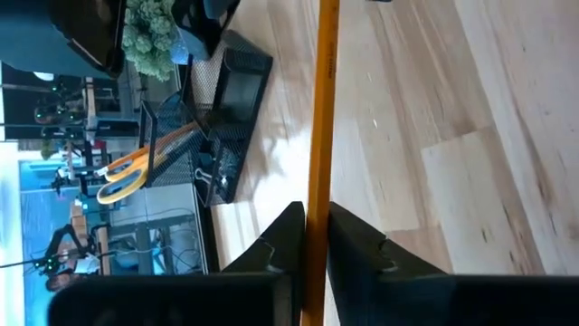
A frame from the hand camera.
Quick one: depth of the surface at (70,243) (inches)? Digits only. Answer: 114.1
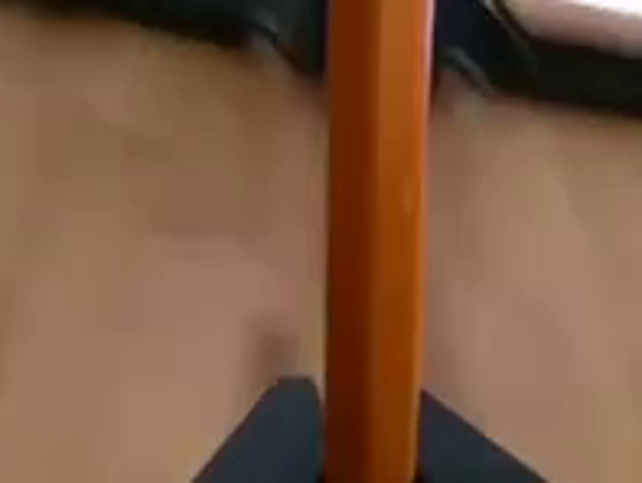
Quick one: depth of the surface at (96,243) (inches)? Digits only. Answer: 16.8
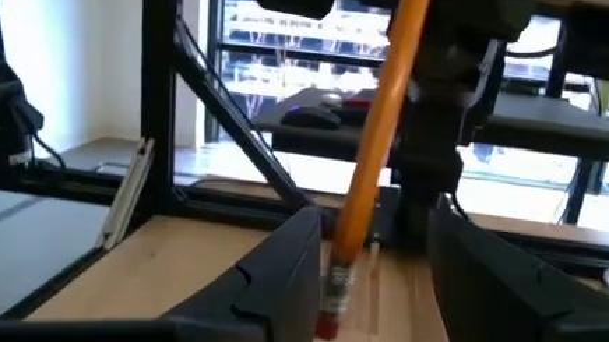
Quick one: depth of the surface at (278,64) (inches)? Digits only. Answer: 138.9
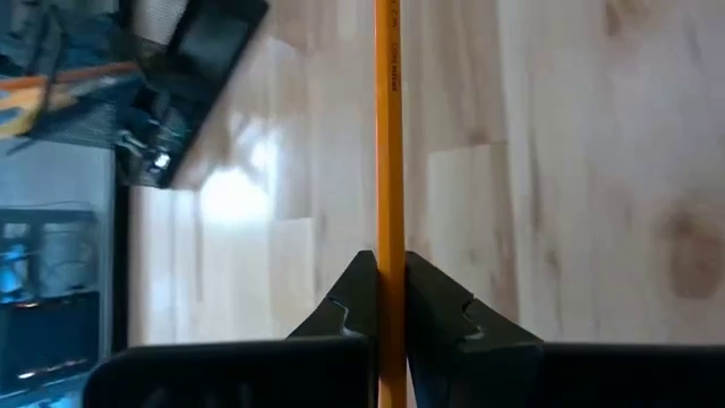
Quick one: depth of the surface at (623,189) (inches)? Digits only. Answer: 6.1
